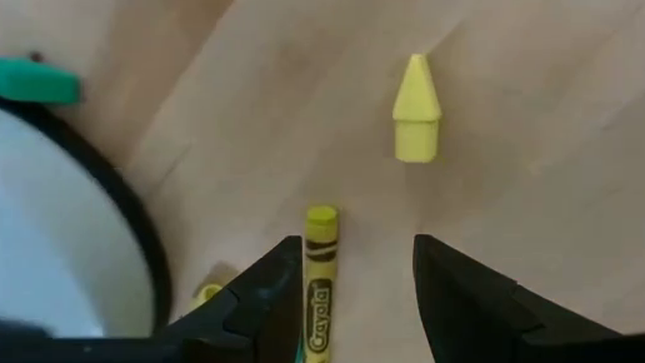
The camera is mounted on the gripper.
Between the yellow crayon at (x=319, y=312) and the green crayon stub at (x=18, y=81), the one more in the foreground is the green crayon stub.
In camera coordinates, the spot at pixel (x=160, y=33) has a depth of 3.8 inches.
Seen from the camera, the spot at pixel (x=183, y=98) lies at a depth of 4.0 inches.
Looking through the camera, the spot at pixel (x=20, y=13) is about 3.8 inches away.
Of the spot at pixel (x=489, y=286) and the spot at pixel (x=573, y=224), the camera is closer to the spot at pixel (x=489, y=286).
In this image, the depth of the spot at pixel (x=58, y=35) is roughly 3.9 inches.
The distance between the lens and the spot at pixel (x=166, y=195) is 4.4 inches.
